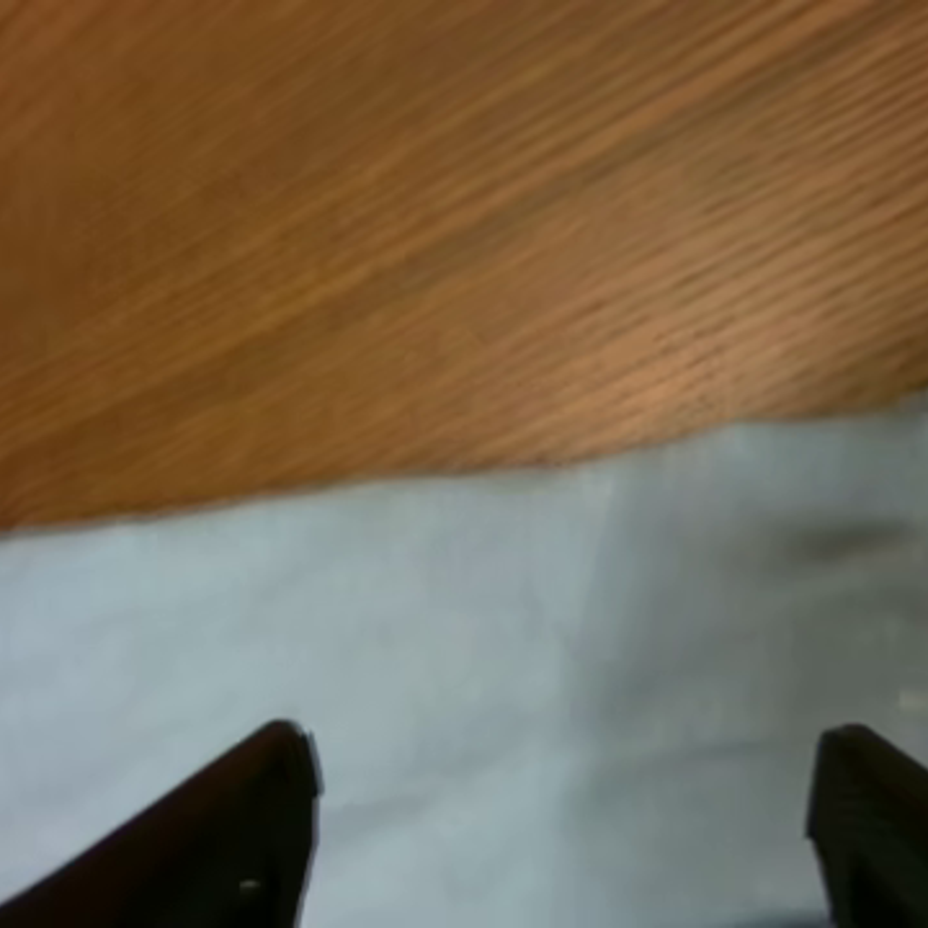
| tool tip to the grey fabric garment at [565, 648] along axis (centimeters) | 10.5 |
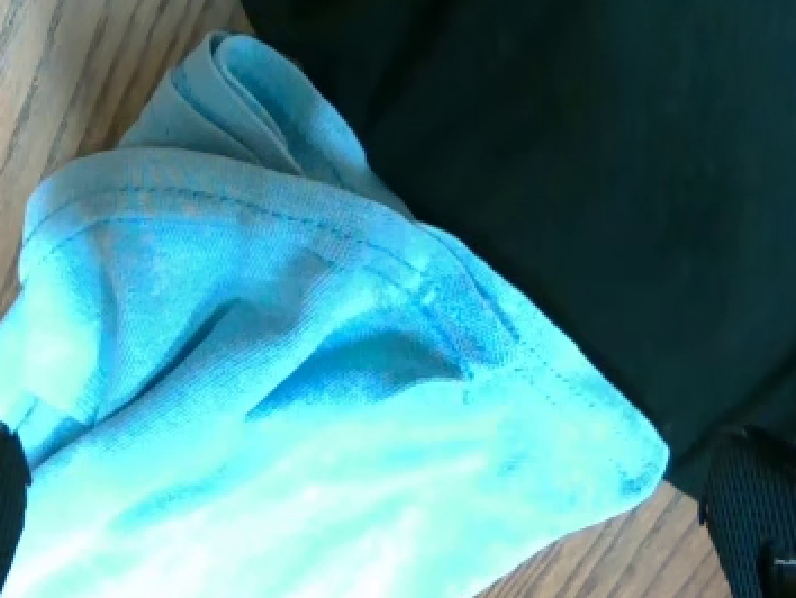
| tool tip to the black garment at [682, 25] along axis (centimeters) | 10.5 |
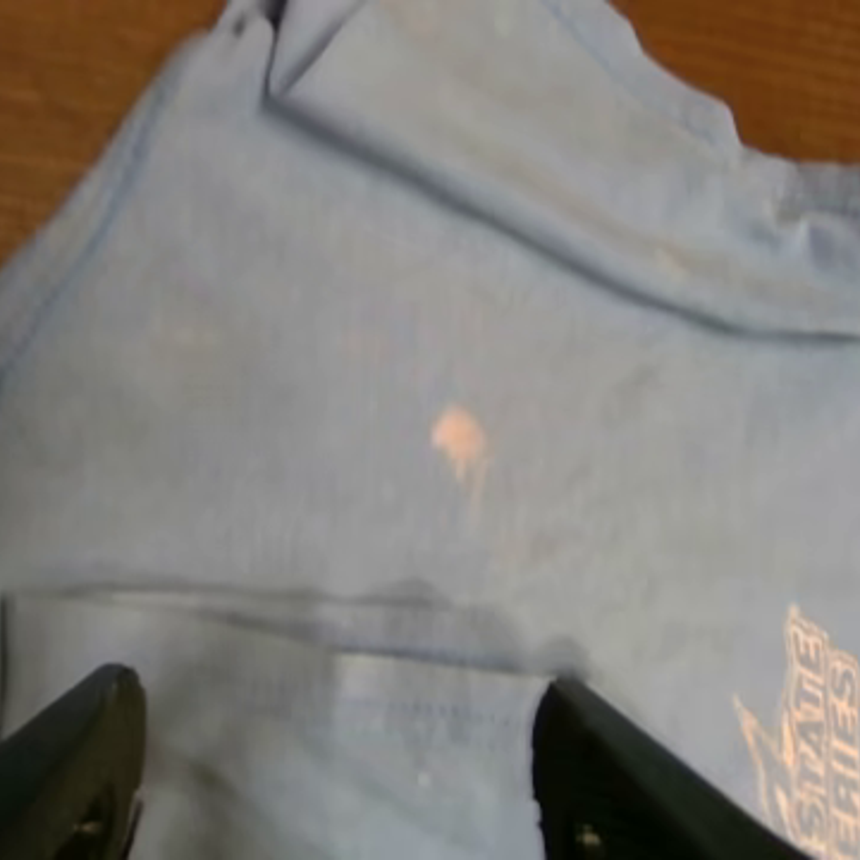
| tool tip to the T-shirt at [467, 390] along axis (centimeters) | 9.8 |
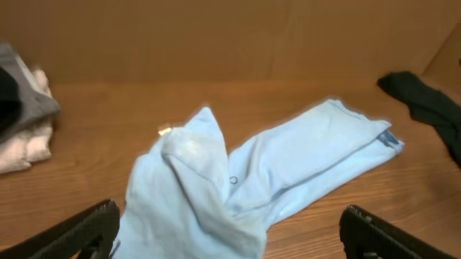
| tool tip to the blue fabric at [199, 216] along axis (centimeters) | 13.2 |
